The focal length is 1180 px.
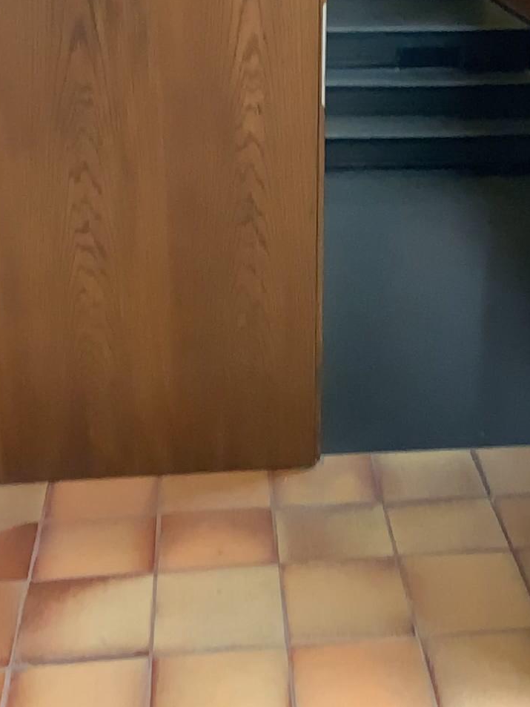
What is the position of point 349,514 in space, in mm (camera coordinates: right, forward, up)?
(189, 2668, -357)

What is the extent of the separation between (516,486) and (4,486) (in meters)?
1.17

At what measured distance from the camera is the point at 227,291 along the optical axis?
2.65 metres

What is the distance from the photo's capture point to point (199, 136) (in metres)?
2.49

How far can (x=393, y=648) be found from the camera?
2.24 metres

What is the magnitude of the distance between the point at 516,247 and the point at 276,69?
5.75 ft

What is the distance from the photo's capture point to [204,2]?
92.8 inches

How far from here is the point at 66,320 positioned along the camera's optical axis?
104 inches

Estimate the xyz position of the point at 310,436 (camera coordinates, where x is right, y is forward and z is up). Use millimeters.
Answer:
(108, 2817, -194)

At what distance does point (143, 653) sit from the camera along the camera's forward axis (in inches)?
88.7

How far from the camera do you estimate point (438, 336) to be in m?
3.44

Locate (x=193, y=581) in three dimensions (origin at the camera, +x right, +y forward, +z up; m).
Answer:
(-0.14, 2.45, -0.45)

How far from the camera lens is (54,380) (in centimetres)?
271

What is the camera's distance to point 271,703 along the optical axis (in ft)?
6.98
